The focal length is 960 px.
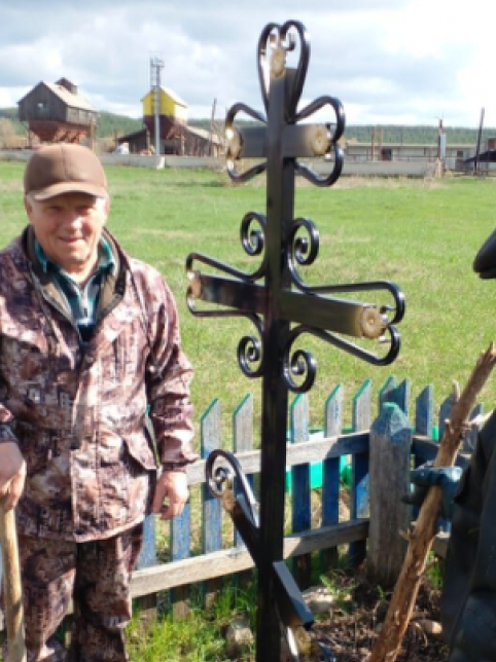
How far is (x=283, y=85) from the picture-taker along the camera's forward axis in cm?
222

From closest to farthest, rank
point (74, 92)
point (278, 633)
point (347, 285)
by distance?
point (347, 285) → point (278, 633) → point (74, 92)

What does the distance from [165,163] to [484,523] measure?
53862mm

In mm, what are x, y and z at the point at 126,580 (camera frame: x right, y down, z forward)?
(-404, 823, 3118)

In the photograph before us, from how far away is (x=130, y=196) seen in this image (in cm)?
2836

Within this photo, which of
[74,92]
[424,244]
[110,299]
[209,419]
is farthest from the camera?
[74,92]

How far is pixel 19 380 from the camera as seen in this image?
2.82 meters

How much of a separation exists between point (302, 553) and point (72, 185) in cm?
221

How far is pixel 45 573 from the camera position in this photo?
9.70 feet

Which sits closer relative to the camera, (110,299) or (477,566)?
(477,566)

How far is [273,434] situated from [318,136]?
73 centimetres

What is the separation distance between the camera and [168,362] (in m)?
3.14

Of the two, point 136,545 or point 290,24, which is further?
point 136,545

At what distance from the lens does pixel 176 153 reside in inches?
2661

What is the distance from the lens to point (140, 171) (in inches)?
1829

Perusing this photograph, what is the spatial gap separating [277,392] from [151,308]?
0.82 meters

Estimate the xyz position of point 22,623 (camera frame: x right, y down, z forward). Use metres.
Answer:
(-0.62, 0.80, 2.59)

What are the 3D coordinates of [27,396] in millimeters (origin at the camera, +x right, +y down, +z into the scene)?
(-646, 193, 2831)

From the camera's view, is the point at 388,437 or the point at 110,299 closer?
the point at 110,299

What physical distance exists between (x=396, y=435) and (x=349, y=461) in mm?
885

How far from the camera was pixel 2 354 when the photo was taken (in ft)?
9.25

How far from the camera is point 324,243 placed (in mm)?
16864

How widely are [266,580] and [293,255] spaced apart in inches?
32.9
